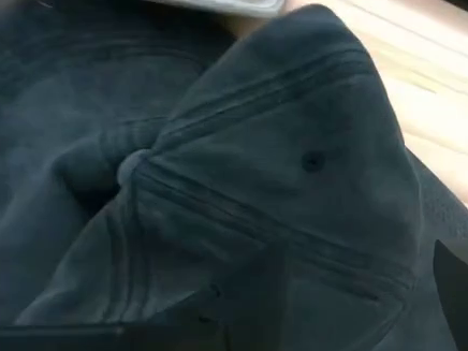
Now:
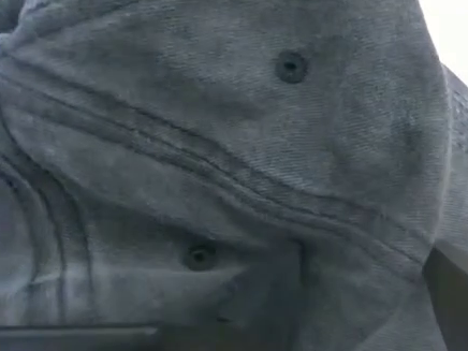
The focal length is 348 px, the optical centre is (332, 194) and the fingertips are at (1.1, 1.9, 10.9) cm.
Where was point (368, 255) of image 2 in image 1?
[377, 288]
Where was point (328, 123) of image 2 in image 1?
[341, 201]
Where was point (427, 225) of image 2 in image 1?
[413, 263]
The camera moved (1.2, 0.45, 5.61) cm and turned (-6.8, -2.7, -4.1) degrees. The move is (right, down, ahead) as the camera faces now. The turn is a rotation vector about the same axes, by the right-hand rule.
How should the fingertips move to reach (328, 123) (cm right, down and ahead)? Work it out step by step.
Match in image 1: (341, 201)
Lens distortion: small
Without the rotation = (341, 201) rotated by (6.8, 2.7, 4.1) degrees = (358, 161)
Disparity in y = 161 − 123 = 38 px
Pixels from centre = 161 − 194 = -33 px
Depth = (focal length × move down − pixels from centre × move ahead) ÷ disparity = (348 × 0.45 − (-33) × 5.61) ÷ 38 = (156.6 − (-185.13)) ÷ 38 = 341.73 ÷ 38 = 9.0 cm
Right of the camera = (x − centre x) × depth ÷ focal length = (328 − 332) × 9.0 ÷ 348 = -0.1 cm
Down from the camera = (y − centre y) × depth ÷ focal length = (123 − 194) × 9.0 ÷ 348 = -1.8 cm
From the fingertips = (right, down, depth) − fingertips = (-0.1, -1.8, 9.0) − (1.1, 1.9, 10.9) = (-1.2, -3.7, -1.9) cm
Would the fingertips close on that exact spot? no
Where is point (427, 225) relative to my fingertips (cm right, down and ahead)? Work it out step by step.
Match in image 1: (413, 263)
Lens distortion: small
Without the rotation = (413, 263) rotated by (6.8, 2.7, 4.1) degrees = (425, 228)
Disparity in y = 228 − 225 = 3 px, too small to triangulate
Estimated depth ≈ 9.5 cm
Right of the camera = (x − centre x) × depth ÷ focal length = (427 − 332) × 9.5 ÷ 348 = 2.6 cm
Down from the camera = (y − centre y) × depth ÷ focal length = (225 − 194) × 9.5 ÷ 348 = 0.8 cm
From the fingertips = (right, down, depth) − fingertips = (2.6, 0.8, 9.5) − (1.1, 1.9, 10.9) = (1.5, -1.1, -1.4) cm
Would the fingertips close on that exact spot? maybe
